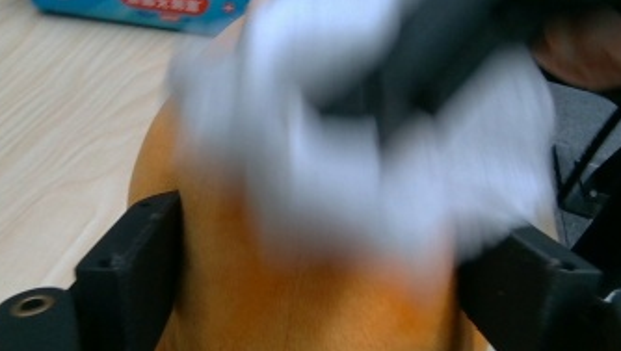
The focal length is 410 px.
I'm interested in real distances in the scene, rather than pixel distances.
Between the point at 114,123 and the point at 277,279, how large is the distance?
0.617ft

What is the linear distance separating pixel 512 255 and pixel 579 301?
0.039ft

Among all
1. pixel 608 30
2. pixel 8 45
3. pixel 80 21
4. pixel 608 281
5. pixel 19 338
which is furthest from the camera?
pixel 608 281

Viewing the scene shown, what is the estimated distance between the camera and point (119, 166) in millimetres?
202

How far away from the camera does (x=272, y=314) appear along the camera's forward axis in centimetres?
7.4

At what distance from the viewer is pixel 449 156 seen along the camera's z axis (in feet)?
0.248

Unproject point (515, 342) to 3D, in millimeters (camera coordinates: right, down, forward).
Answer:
(36, 30, 74)

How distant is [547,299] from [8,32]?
1.073ft

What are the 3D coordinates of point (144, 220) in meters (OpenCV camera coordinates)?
(-0.033, 0.009, 0.076)

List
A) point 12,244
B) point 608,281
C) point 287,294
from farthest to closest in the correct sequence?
point 608,281
point 12,244
point 287,294

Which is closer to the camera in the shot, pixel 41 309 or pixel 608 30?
pixel 41 309

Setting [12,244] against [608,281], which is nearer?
[12,244]

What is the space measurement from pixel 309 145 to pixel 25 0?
1.092 feet

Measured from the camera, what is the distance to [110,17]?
0.905 ft

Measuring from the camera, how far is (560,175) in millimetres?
1293

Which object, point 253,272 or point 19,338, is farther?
point 253,272

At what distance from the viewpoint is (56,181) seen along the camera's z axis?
189mm

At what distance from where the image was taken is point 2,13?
0.269 metres

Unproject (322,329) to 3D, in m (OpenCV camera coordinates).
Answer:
(0.002, 0.028, 0.072)

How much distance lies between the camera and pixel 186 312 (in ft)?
0.269

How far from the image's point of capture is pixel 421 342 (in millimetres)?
77
